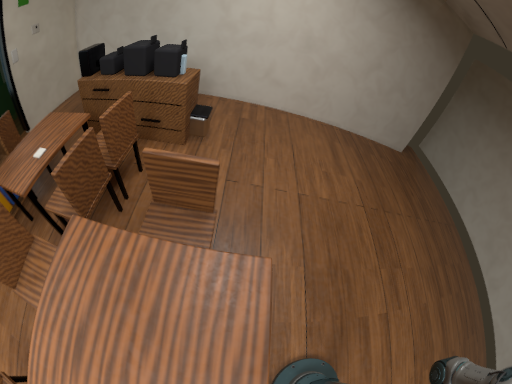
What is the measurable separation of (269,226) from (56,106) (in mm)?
4218

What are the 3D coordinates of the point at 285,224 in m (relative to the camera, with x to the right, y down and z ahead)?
(0.276, 0.304, 1.888)

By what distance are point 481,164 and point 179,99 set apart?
584.4cm

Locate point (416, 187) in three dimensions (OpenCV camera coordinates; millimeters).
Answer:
(3027, -85, 3039)

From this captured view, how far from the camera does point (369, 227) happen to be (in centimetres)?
211.3

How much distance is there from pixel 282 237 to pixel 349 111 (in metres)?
2.782

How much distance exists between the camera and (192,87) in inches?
74.65

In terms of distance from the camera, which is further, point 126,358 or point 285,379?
point 285,379

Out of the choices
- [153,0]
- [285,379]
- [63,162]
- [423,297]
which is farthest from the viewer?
[153,0]

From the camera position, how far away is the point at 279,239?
5.813 feet

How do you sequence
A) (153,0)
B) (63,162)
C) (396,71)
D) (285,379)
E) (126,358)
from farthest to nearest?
1. (396,71)
2. (153,0)
3. (285,379)
4. (63,162)
5. (126,358)

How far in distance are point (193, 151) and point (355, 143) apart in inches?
108.50

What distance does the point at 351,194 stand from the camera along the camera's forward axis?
2.393m

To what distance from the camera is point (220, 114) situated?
9.324 feet

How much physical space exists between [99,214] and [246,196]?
4.685 feet

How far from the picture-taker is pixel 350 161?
9.432 ft

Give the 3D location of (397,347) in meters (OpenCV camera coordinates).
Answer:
(1.365, 1.500, 1.229)

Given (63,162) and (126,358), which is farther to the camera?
(63,162)

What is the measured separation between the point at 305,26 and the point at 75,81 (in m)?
4.290

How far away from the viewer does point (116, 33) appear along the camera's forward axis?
212.6 centimetres

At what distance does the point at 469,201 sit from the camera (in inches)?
111.08

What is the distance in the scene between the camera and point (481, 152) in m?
2.517

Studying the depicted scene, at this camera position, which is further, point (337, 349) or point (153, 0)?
point (153, 0)
